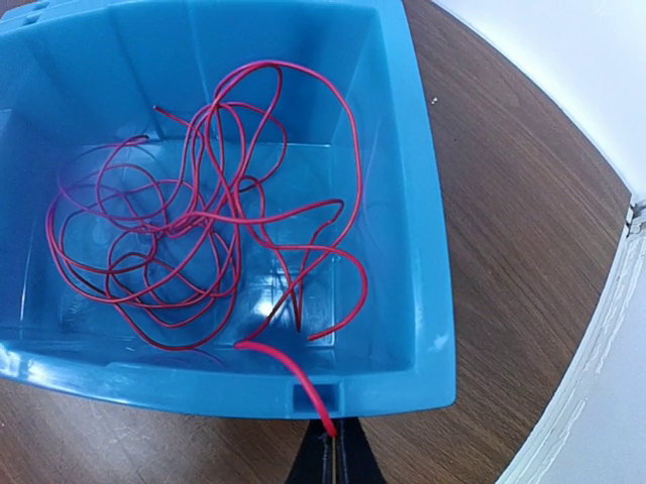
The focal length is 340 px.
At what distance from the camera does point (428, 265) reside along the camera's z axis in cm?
8.7

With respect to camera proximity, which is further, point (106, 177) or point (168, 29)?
point (106, 177)

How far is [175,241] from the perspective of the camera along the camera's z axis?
0.606 feet

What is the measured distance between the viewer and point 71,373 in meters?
0.065

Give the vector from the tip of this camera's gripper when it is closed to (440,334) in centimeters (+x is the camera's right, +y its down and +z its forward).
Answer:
(2.7, -3.0, -1.0)

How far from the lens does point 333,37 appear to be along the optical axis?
0.130m

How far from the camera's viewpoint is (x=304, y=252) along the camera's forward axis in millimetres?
194

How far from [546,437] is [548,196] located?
0.206 metres

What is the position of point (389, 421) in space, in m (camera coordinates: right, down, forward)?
(0.036, 0.106, 0.179)

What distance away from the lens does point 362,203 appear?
0.136 m

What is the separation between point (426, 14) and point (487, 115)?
13.2 cm

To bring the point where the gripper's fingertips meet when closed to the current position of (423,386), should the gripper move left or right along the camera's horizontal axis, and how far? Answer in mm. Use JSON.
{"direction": "right", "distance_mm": 22}

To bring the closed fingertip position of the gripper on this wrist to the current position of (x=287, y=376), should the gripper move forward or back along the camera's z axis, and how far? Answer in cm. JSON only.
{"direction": "back", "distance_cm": 1.7}

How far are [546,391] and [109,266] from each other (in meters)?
0.303

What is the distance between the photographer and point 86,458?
0.142 metres

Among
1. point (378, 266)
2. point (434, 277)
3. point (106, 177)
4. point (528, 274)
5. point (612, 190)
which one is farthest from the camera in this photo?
point (612, 190)

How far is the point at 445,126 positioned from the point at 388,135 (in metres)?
0.163

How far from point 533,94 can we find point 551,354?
242 millimetres

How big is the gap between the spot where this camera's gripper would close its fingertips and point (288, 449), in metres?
0.100

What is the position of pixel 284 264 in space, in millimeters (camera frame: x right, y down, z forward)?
(-24, 14, 187)

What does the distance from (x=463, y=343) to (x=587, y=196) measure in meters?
0.195

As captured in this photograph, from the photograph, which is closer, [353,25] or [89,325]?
[353,25]

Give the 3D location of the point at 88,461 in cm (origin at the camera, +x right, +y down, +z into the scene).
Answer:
(-14.6, 13.5, 14.2)

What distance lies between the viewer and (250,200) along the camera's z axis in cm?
19.9

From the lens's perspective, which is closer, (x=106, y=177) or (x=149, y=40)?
(x=149, y=40)

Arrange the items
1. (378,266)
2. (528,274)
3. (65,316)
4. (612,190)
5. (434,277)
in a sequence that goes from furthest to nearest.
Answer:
(612,190) → (528,274) → (65,316) → (378,266) → (434,277)

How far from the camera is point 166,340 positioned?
17.0cm
